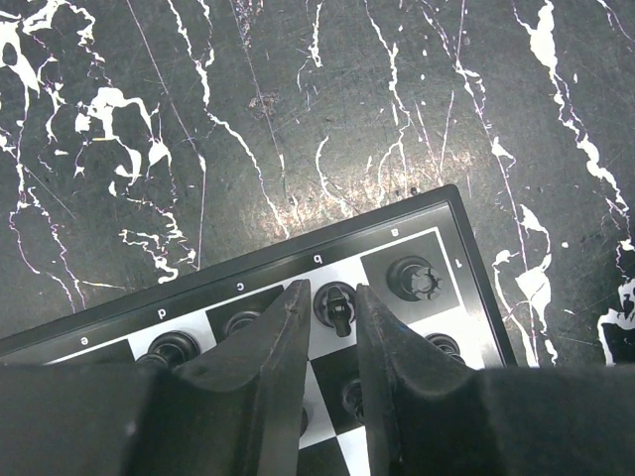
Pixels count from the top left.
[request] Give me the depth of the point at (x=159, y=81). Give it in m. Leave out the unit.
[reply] 0.186
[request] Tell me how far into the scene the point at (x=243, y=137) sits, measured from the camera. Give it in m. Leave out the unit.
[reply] 0.185
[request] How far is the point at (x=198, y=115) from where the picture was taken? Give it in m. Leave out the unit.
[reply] 0.186
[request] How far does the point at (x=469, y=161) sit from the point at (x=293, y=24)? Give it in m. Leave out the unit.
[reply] 0.096
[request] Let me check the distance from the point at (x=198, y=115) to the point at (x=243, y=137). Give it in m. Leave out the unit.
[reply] 0.021
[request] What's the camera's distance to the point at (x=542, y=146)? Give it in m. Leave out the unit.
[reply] 0.184
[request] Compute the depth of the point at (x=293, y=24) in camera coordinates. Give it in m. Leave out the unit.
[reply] 0.186
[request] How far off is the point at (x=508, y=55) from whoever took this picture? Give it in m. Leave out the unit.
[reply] 0.184
